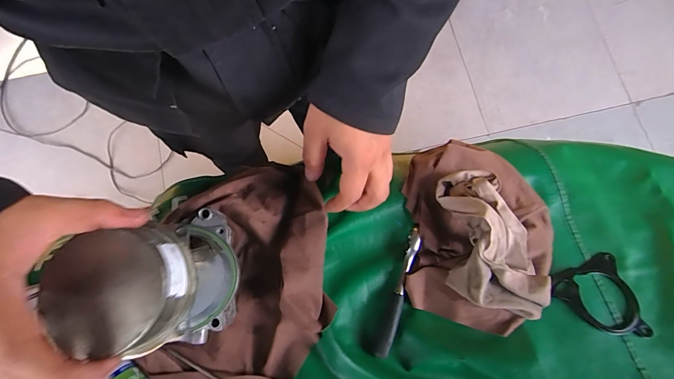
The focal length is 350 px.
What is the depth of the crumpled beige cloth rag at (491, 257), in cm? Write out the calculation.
Edge pixels: (491, 173), (491, 309)
Physical size across the line of sight ≈ 14.2 cm
Apparent size = 309 - 173 = 136 px
Distance from the camera = focal length · physical size / apparent size = 350 · 14.2 / 136 = 36.5 cm
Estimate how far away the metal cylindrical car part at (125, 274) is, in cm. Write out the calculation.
Edge pixels: (37, 310), (239, 268)
Physical size across the line of sight ≈ 16.8 cm
Apparent size = √((239 - 37)² + (310 - 268)²) = 206 px
Distance from the camera = focal length · physical size / apparent size = 350 · 16.8 / 206 = 28.5 cm
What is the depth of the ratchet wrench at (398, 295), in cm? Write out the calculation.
Edge pixels: (419, 233), (377, 357)
Physical size across the line of sight ≈ 14.0 cm
Apparent size = √((419 - 377)² + (357 - 233)²) = 131 px
Distance from the camera = focal length · physical size / apparent size = 350 · 14.0 / 131 = 37.4 cm
